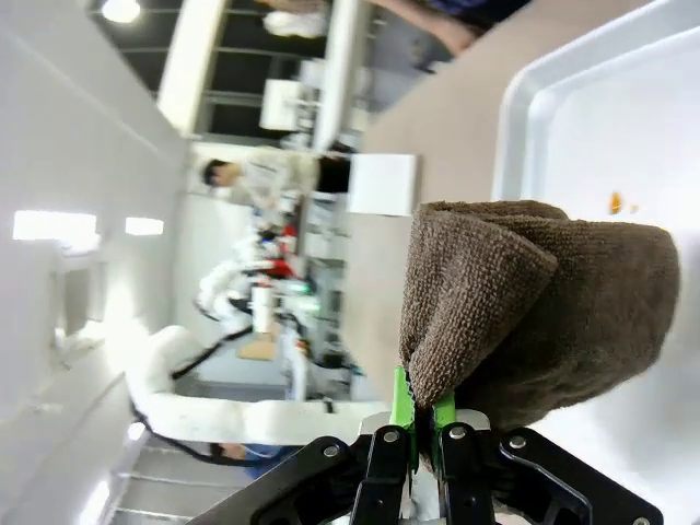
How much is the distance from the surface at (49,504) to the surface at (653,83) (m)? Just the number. 3.27
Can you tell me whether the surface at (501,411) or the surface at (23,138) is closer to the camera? surface at (501,411)
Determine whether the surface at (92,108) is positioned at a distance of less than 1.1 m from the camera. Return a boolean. false
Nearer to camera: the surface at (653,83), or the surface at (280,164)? surface at (653,83)
